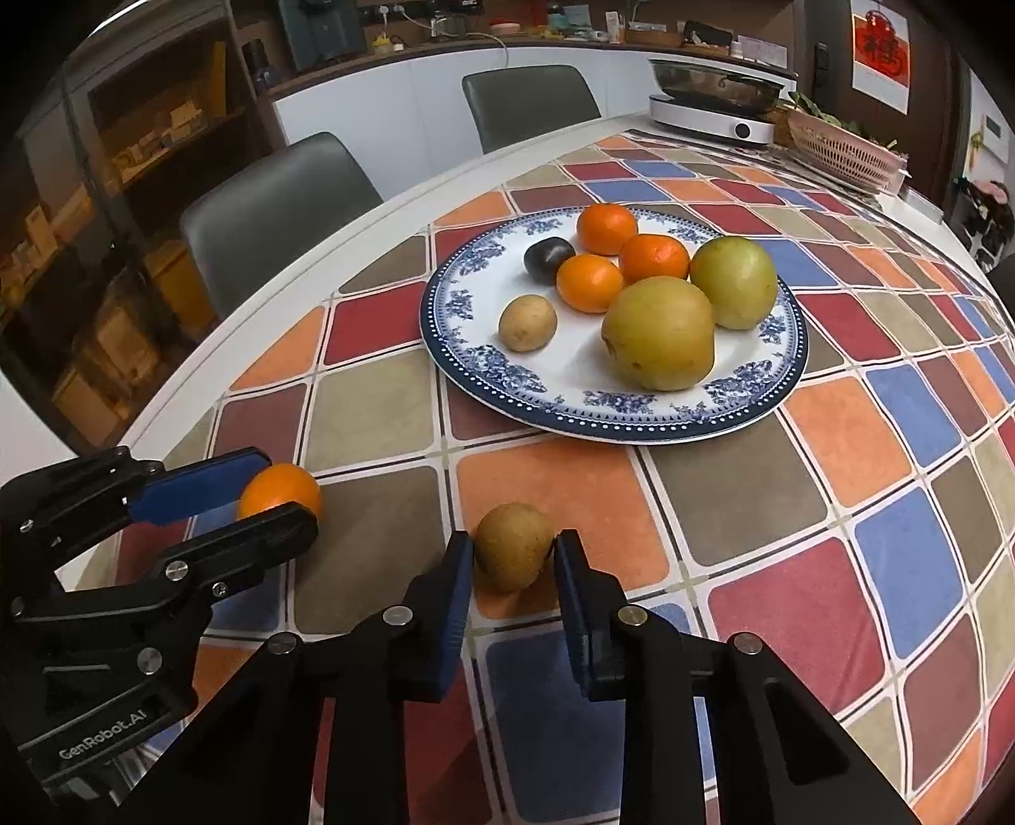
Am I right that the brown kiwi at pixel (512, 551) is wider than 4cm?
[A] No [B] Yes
[A] No
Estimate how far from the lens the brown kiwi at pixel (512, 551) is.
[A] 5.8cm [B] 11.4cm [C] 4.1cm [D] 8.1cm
[B] 11.4cm
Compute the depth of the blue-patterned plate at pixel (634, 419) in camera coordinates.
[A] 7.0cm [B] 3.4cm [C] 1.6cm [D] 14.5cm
[D] 14.5cm
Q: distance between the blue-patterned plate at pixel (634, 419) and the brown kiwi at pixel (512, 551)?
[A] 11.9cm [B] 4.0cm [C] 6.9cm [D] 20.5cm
[C] 6.9cm
